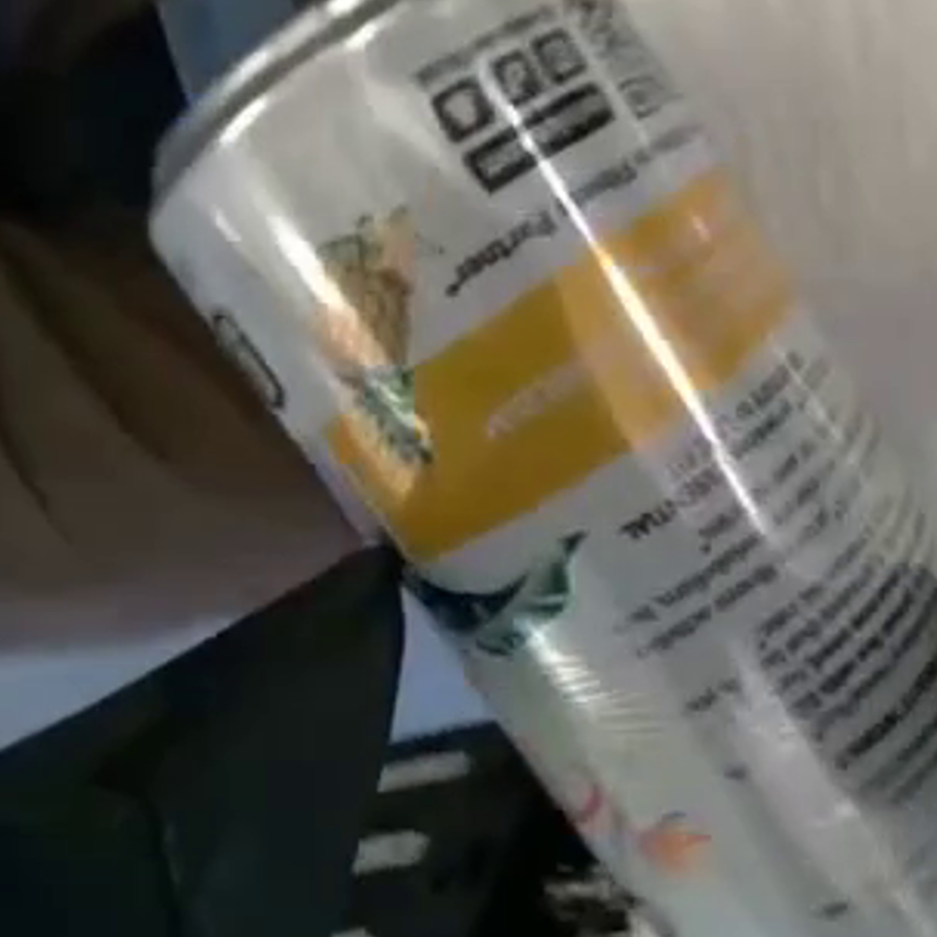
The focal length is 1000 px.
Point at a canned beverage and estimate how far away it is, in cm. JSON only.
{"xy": [477, 273], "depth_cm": 8.3}
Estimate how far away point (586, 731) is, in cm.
9.3
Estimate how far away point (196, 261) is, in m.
0.088
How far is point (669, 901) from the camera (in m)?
0.097
